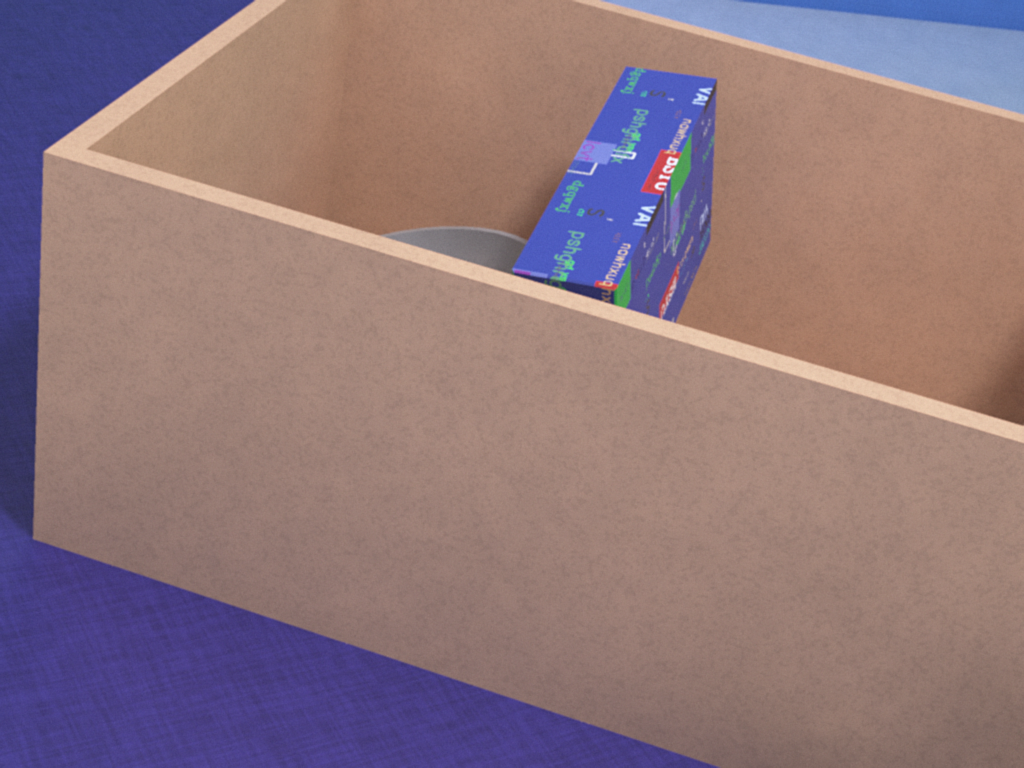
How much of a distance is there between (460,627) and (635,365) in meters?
0.136

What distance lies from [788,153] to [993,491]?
0.307 meters

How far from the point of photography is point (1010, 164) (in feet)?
2.514

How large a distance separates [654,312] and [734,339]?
154 mm

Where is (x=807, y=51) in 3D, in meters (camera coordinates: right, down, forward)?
(0.690, -0.776, 3.815)

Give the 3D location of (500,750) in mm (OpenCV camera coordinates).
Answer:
(-4, 134, 598)

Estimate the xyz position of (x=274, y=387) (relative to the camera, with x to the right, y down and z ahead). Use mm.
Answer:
(-84, 1, 581)

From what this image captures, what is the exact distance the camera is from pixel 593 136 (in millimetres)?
711

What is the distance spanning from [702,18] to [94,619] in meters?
3.452

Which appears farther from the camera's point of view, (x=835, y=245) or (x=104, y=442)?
(x=835, y=245)

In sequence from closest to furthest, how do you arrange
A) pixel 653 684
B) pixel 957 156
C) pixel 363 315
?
1. pixel 363 315
2. pixel 653 684
3. pixel 957 156

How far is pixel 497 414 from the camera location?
0.561 m

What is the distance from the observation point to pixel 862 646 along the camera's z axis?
56.7 centimetres

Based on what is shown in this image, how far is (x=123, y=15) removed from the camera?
3.643 ft

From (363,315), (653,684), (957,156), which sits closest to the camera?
(363,315)

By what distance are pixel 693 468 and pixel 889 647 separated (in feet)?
0.309

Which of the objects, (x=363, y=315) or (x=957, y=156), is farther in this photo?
(x=957, y=156)

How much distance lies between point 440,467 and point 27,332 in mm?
284

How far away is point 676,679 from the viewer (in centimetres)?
59.6

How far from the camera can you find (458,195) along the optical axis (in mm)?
852

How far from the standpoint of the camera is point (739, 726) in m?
0.599

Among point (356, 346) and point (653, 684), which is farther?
point (653, 684)

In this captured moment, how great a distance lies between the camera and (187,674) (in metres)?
0.602
